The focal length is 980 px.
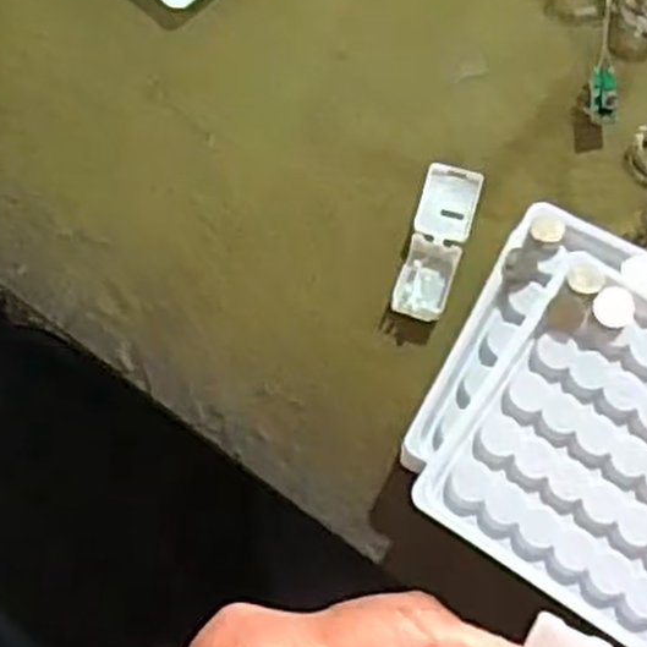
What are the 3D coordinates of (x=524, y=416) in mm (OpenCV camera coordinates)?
(59, 28, 286)

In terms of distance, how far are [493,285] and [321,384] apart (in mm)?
67

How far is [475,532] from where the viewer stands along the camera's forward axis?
0.899ft

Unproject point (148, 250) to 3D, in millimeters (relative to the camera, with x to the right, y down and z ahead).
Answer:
(-60, -25, 348)

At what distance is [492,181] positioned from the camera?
13.69 inches

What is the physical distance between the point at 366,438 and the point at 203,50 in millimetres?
159

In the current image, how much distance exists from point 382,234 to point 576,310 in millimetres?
81

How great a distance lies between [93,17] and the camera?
0.379m

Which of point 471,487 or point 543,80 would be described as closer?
point 471,487

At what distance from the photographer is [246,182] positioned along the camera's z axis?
354mm

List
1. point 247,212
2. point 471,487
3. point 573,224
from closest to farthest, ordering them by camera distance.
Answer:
point 471,487, point 573,224, point 247,212

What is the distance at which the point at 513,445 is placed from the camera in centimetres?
28.1

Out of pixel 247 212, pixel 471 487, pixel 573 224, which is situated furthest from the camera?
pixel 247 212

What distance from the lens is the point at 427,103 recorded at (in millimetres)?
360

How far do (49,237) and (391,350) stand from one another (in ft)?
0.411

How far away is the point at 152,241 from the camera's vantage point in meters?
0.349

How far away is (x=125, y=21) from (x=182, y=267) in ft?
0.334

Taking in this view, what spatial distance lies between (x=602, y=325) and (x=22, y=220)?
20.1cm

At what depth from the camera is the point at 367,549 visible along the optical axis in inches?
12.15

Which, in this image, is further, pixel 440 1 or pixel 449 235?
pixel 440 1

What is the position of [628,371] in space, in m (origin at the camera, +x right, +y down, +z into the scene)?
(0.092, 0.014, 0.290)

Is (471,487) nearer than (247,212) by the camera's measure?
Yes

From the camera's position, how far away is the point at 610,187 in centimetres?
34.4
